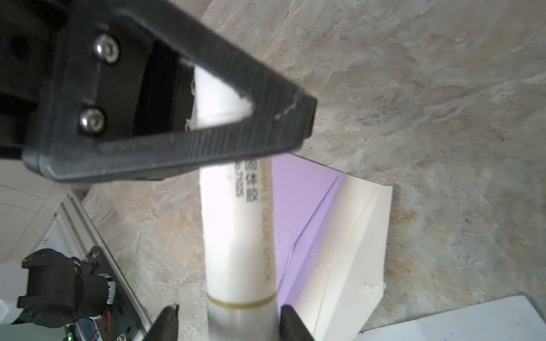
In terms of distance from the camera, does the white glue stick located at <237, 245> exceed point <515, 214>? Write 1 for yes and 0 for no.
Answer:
0
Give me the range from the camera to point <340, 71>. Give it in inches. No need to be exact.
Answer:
Somewhere near 16 in.
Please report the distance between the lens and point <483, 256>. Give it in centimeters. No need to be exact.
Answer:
That's 29 cm.
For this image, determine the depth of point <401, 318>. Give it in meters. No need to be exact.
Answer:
That's 0.29 m.
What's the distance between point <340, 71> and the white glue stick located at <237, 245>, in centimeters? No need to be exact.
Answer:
Roughly 39 cm.
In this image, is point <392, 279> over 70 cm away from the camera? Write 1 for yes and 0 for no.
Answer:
0
